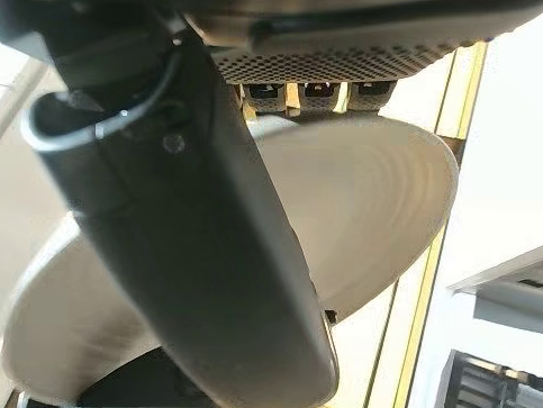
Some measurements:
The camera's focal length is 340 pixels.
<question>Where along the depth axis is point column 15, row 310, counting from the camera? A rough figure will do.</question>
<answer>0.12 m</answer>
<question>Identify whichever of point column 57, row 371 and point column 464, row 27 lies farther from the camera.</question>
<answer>point column 57, row 371</answer>
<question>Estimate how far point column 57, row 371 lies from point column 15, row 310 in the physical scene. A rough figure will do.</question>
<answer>0.04 m</answer>
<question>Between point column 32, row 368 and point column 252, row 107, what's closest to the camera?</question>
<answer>point column 252, row 107</answer>
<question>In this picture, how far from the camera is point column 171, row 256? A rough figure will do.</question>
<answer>0.06 m</answer>
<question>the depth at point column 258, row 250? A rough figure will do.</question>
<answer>0.06 m</answer>
